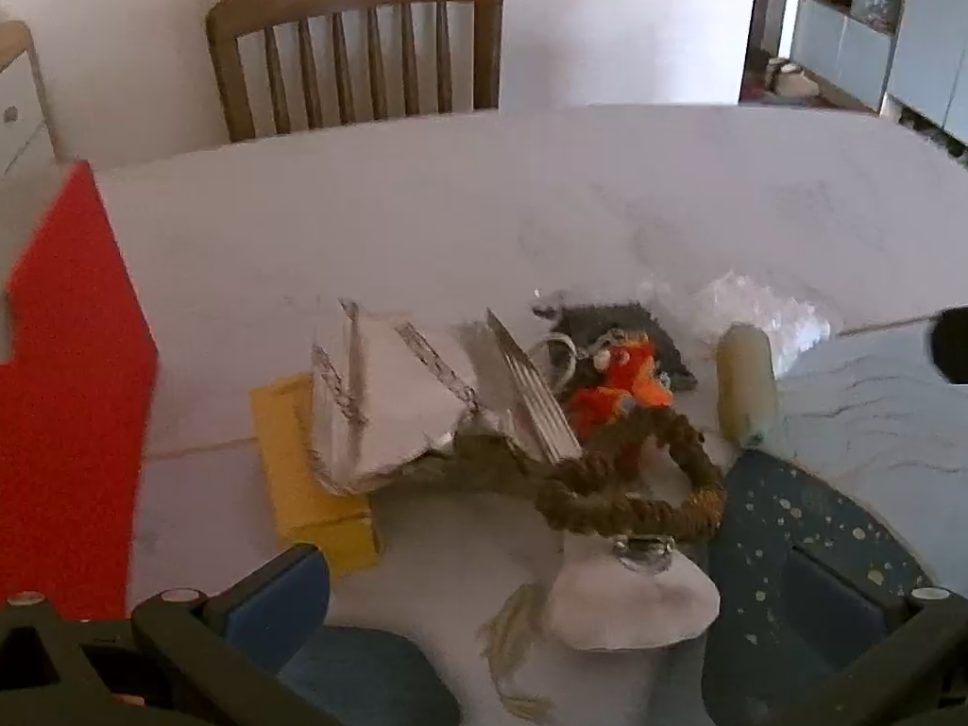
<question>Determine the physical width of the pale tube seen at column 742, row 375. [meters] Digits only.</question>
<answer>0.024</answer>
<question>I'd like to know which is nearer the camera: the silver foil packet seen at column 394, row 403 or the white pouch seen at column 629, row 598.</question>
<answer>white pouch</answer>
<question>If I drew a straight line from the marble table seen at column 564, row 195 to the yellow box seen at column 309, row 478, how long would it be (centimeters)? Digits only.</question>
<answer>26.0</answer>
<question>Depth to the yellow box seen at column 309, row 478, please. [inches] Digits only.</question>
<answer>8.5</answer>
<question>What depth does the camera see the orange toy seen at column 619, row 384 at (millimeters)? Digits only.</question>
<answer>275</answer>
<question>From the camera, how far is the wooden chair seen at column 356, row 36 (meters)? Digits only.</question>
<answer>0.969</answer>
